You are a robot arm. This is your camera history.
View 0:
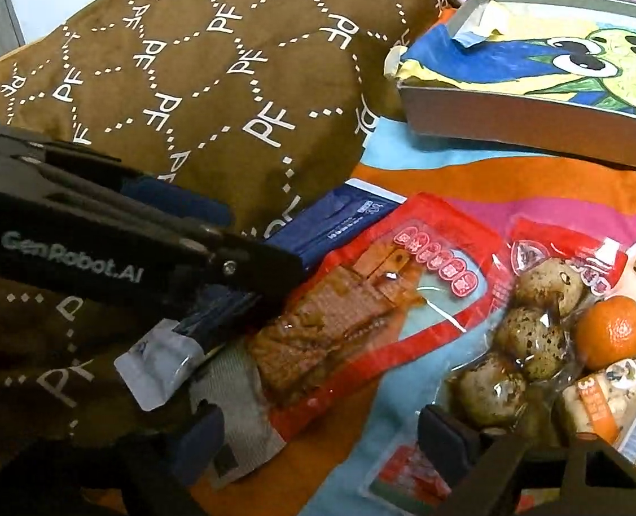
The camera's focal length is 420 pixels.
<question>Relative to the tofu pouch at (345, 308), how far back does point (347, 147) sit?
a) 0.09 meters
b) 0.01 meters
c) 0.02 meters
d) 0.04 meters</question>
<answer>a</answer>
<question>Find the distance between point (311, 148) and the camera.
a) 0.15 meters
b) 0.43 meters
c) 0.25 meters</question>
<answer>c</answer>
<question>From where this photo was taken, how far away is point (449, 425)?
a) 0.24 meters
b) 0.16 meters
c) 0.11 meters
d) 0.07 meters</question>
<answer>c</answer>
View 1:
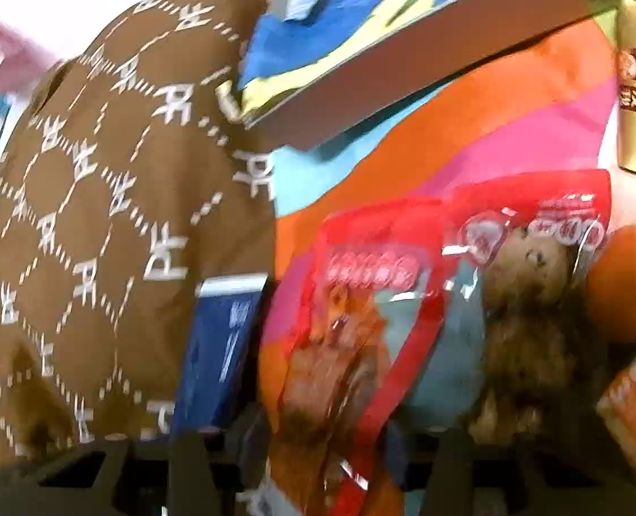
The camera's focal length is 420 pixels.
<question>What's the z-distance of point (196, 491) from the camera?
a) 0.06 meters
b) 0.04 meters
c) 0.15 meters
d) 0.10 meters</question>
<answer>a</answer>
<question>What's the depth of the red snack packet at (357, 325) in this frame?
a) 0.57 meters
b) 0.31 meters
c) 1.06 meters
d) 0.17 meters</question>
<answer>d</answer>
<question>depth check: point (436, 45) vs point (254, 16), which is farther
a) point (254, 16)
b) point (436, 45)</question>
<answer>a</answer>
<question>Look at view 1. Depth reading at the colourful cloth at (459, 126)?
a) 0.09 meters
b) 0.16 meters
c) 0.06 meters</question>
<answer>b</answer>
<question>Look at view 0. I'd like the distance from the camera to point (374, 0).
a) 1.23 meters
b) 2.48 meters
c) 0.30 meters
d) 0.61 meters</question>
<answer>c</answer>
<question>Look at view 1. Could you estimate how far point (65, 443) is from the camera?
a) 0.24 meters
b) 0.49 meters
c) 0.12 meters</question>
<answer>a</answer>
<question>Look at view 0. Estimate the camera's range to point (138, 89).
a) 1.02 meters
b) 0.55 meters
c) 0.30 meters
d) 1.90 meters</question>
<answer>c</answer>
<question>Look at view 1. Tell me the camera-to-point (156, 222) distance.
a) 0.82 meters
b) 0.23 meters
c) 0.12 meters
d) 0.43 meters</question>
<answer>b</answer>
